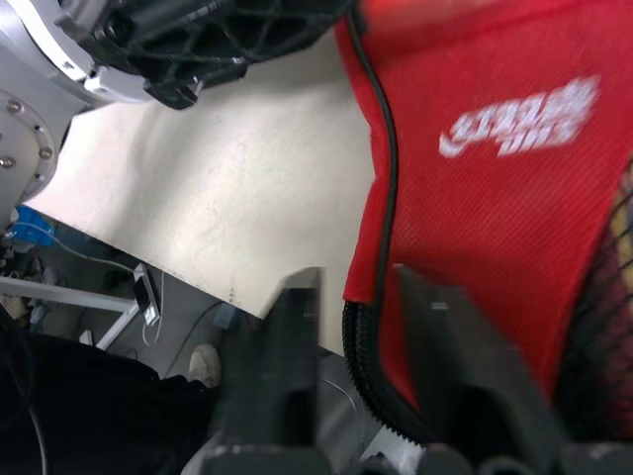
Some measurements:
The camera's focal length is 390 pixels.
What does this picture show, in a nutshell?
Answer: It shows a close-up of a gripper at a zippered red fabric item on a pale table, with robotic equipment nearby.
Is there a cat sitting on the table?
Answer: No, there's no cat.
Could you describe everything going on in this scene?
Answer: A red fabric item with white lettering, a black zipper and some dark mesh lies on a pale tabletop, with blurry dark gripper fingers reaching toward it. Part of a white and black robotic device is visible at the upper left. Below the table edge there are cables on a grey floor, a light-coloured shoe and someone's dark clothing.
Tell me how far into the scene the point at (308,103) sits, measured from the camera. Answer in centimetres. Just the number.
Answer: 17.6
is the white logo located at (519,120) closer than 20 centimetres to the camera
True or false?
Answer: true
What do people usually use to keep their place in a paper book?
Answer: A bookmark.
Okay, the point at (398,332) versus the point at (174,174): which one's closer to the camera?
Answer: point at (398,332)
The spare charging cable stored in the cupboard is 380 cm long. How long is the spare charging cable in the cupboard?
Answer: The spare charging cable is 380 cm long.
